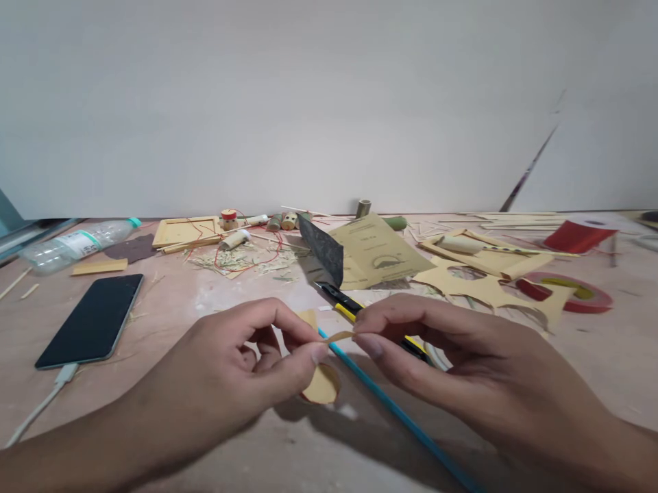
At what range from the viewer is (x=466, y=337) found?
5.81 inches

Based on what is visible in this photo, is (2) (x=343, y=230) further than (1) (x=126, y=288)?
Yes

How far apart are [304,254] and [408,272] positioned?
0.160 m

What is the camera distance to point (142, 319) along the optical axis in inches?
8.81

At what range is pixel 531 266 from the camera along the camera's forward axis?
1.456 ft

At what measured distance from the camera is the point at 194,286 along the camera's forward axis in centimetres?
29.0

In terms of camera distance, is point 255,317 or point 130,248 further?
point 130,248

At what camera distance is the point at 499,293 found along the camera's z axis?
1.234ft

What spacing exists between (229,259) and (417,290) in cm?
29.7

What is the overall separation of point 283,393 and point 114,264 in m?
0.403

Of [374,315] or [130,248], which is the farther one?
[130,248]

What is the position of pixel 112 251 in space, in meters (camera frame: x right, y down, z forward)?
(-0.429, 0.014, 0.330)

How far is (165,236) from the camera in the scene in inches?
14.78

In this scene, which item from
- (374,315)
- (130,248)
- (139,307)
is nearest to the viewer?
(374,315)

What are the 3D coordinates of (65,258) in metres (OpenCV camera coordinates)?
(-0.469, 0.031, 0.269)

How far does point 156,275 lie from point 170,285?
0.046 metres

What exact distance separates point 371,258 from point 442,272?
0.105 meters

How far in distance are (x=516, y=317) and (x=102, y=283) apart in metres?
0.563

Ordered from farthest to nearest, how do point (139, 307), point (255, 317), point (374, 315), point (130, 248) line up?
1. point (130, 248)
2. point (139, 307)
3. point (374, 315)
4. point (255, 317)

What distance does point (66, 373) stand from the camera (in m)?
0.150

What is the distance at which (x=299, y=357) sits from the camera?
0.135 m

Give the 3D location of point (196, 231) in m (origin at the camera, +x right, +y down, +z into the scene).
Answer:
(-0.284, -0.044, 0.412)

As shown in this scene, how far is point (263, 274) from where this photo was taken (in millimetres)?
339
